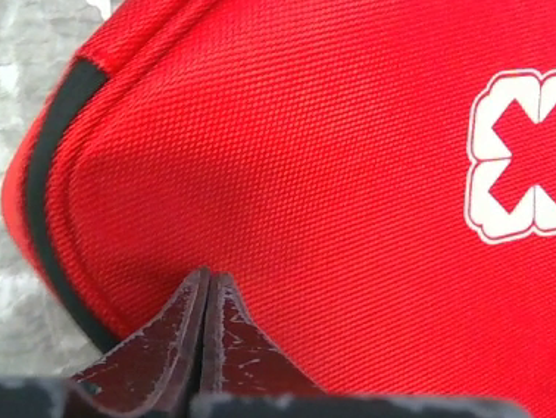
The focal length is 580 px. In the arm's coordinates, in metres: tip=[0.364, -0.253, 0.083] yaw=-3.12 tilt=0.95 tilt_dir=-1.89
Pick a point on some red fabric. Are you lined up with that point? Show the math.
Red fabric: at (303, 65)
Where the gripper would land if lowered straight down: (208, 284)
Error right in the image: about 0.024 m
Error up in the image: about 0.058 m
Image right, in the arm's axes = (cos(yaw), sin(yaw)) = (cos(-3.12), sin(-3.12)) = (-1.000, -0.022)
Image up, in the arm's axes = (-sin(yaw), cos(yaw)) = (0.022, -1.000)
Move = error right * image right + error up * image up = 0.024 * (-1.000, -0.022) + 0.058 * (0.022, -1.000) = (-0.023, -0.059) m
Goal = tip + move = (0.364, -0.253) + (-0.023, -0.059) = (0.341, -0.312) m
Length of the move = sqrt((-0.023)^2 + (-0.059)^2) = 0.063 m
Lined up (within 0.02 m)? 0.063 >= 0.02, so no
